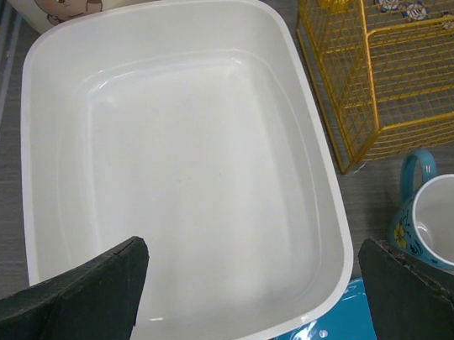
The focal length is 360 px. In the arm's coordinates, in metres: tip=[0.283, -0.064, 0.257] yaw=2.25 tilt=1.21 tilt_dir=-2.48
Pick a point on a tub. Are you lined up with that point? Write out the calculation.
Tub: at (187, 159)
Where the gripper would land if lowered straight down: (251, 296)
Offset right in the picture ≈ -0.075 m
Offset up in the picture ≈ 0.153 m
Picture right, in the arm's axes = (cos(yaw), sin(yaw)) = (cos(2.25), sin(2.25)) = (-0.628, 0.778)
Picture up, in the arm's axes = (-sin(yaw), cos(yaw)) = (-0.778, -0.628)
Move = offset right × picture right + offset up × picture up = -0.075 × (-0.628, 0.778) + 0.153 × (-0.778, -0.628) = (-0.072, -0.154) m
Target = tip + move = (0.283, -0.064) + (-0.072, -0.154) = (0.211, -0.218) m
Length of the move = √((-0.072)² + (-0.154)²) = 0.170 m
Lined up (within 0.02 m)? 0.170 ≥ 0.02, so no
